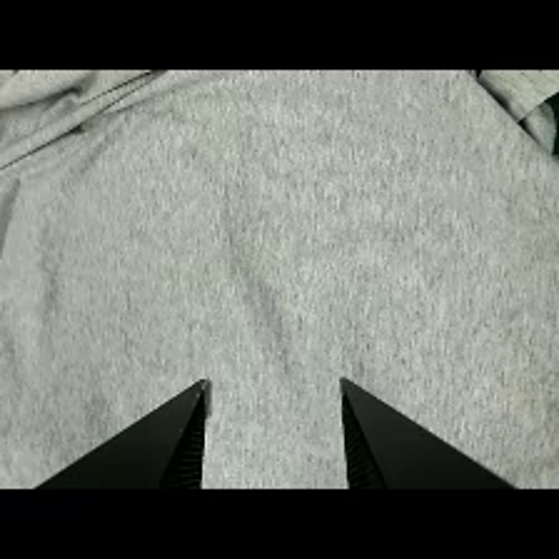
The point at column 320, row 103 is how far from the camera?
Relative to the camera, the point at column 320, row 103 sits at a depth of 325 mm.
Camera distance of the point at column 445, row 452?
The estimated depth of the point at column 445, row 452 from the camera is 121 mm.
which is deeper the point at column 340, row 218 or the point at column 111, row 323
Of the point at column 340, row 218 and the point at column 111, row 323, the one with the larger depth is the point at column 111, row 323.
Work out how far the point at column 440, row 300 is from the camera's viewpoint.
The depth of the point at column 440, row 300 is 307 mm.
From the camera, how far is the point at column 318, row 178?
The point at column 318, row 178 is at a depth of 328 mm.
Find the distance between the point at column 475, row 203 and the camera.
The camera depth at the point at column 475, row 203 is 297 mm.
